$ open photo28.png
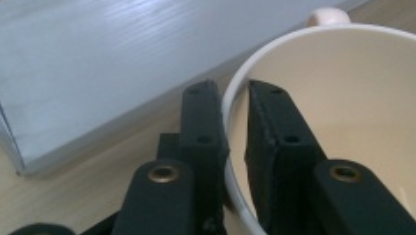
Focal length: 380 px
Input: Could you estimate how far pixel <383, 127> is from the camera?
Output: approximately 181mm
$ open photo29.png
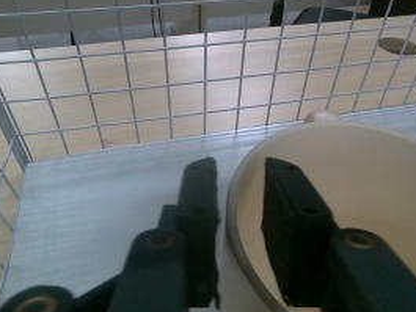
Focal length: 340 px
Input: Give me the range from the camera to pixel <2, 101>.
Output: approximately 209mm
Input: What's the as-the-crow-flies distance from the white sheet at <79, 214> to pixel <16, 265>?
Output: approximately 42mm
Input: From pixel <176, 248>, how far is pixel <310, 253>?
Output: approximately 31mm
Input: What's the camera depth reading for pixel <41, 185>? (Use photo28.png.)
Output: approximately 199mm
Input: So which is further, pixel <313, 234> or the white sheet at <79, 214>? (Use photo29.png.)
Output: the white sheet at <79, 214>
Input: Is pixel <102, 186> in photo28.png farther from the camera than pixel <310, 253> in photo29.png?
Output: yes
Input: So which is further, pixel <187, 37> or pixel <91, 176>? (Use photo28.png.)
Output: pixel <187, 37>
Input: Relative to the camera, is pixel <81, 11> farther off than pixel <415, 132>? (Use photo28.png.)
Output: yes
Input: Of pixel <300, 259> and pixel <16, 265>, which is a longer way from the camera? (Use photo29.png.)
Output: pixel <16, 265>
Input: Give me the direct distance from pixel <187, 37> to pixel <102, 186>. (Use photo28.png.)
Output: approximately 108mm
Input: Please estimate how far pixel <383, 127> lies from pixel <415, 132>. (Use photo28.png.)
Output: approximately 13mm
